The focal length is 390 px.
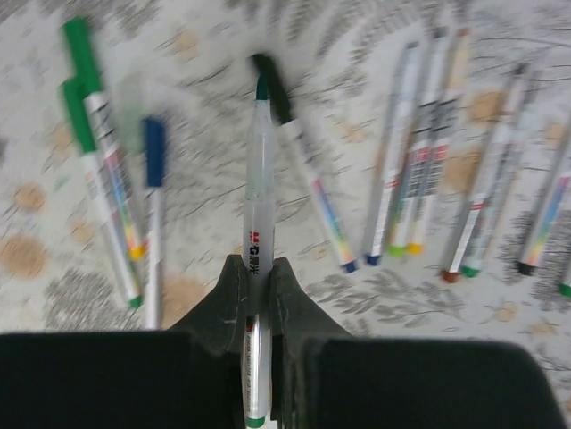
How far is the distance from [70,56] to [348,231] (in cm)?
19.2

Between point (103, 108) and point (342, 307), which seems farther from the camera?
point (342, 307)

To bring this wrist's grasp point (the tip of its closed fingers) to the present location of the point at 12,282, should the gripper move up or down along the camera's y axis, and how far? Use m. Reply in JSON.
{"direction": "down", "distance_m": 0.025}

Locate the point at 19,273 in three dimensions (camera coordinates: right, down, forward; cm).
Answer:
(-17.3, 3.8, 23.9)

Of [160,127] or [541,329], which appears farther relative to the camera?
[541,329]

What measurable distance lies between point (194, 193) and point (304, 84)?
9.3 cm

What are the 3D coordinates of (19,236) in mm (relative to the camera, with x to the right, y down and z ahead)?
(-170, 14, 234)

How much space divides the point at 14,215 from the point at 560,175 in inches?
13.25

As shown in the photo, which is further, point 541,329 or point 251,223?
point 541,329

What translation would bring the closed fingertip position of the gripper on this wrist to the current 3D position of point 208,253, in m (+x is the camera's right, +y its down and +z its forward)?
(-0.040, 0.005, 0.095)

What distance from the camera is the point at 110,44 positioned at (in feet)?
0.710

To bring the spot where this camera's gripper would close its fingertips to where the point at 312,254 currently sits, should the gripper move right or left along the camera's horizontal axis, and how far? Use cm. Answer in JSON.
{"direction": "right", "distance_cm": 2.6}

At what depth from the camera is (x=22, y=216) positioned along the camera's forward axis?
9.14 inches

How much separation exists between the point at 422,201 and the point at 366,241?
0.041 metres

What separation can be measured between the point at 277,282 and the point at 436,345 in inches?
3.14

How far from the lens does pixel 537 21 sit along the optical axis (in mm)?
229

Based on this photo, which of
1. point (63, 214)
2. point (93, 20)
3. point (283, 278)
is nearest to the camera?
point (283, 278)

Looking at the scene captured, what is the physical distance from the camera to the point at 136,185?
0.233 meters

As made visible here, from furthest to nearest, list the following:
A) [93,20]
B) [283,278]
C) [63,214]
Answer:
[63,214], [93,20], [283,278]

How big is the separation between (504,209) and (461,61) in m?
0.095

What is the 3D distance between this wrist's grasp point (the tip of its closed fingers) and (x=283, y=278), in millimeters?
34

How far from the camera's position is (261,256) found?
4.85 inches

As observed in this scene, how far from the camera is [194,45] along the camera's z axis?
8.65 inches

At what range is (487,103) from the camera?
236mm

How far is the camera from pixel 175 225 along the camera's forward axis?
239mm

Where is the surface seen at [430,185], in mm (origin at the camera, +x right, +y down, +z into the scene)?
(86, -17, 234)

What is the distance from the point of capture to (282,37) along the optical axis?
222mm
